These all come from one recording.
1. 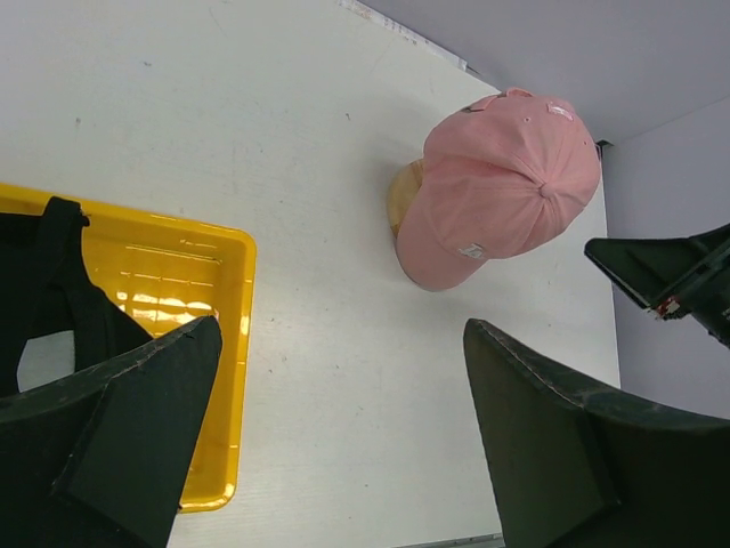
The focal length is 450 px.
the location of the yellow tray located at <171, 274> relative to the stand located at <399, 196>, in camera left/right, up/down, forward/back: 0.242 m left, 0.103 m down and 0.145 m back
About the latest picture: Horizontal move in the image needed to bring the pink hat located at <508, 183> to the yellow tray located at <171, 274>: left.
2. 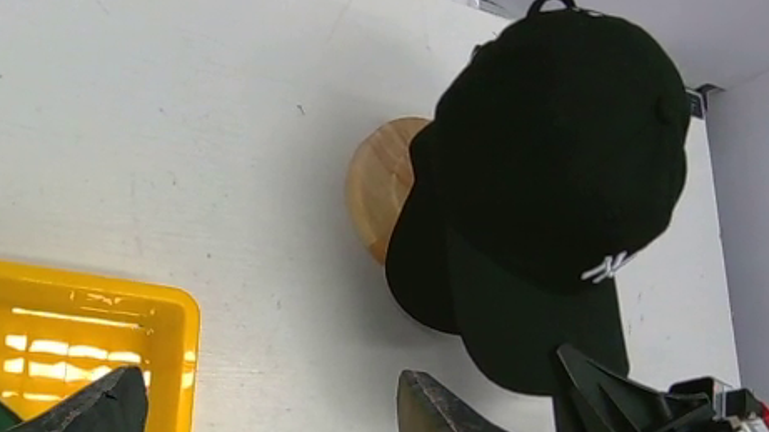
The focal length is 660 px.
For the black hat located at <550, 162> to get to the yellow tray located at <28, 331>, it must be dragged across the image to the left.
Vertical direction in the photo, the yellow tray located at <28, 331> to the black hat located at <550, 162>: up.
